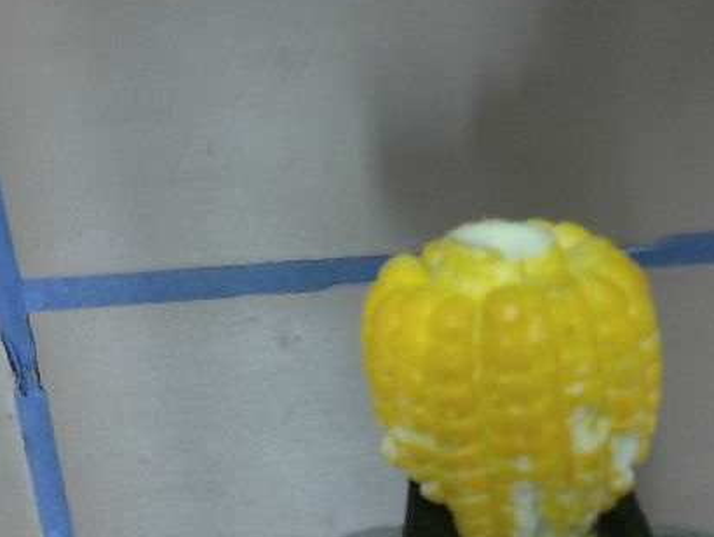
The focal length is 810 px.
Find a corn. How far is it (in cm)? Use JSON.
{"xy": [511, 340], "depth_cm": 11.9}
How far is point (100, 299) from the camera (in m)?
0.240
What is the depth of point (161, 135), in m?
0.227
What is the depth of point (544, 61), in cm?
22.5
